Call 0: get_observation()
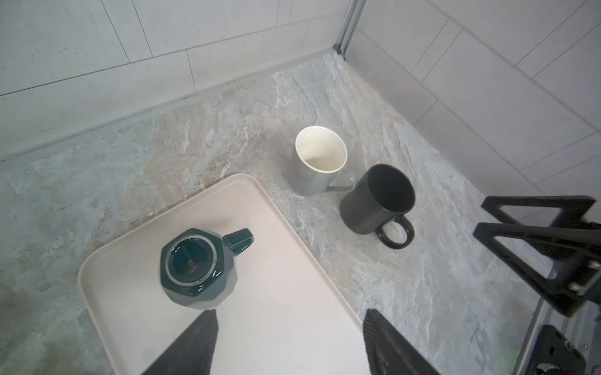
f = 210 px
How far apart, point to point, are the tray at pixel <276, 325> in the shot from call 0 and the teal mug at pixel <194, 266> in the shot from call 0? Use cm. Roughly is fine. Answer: 16
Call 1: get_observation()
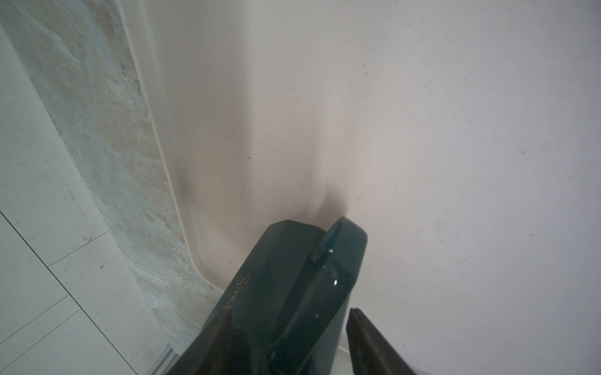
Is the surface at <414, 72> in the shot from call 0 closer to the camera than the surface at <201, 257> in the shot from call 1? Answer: no
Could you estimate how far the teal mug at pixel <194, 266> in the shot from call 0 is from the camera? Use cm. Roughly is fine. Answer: 20
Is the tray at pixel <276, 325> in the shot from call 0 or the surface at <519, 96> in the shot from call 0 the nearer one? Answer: tray at pixel <276, 325> in the shot from call 0
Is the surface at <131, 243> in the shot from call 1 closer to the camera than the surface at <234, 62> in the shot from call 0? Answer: yes
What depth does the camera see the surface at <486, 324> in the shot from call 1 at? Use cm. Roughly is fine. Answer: 14
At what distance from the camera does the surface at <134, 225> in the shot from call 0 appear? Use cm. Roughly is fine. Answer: 31
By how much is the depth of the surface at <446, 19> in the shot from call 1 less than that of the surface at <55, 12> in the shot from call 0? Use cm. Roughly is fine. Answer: 18
